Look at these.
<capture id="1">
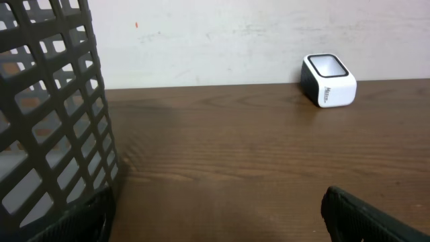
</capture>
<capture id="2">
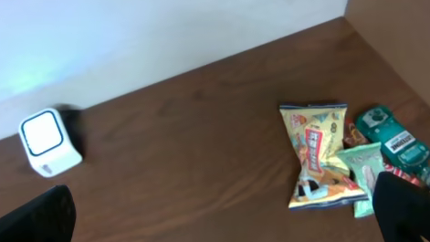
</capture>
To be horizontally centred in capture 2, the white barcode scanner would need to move right.
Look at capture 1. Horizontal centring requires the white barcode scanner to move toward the left.
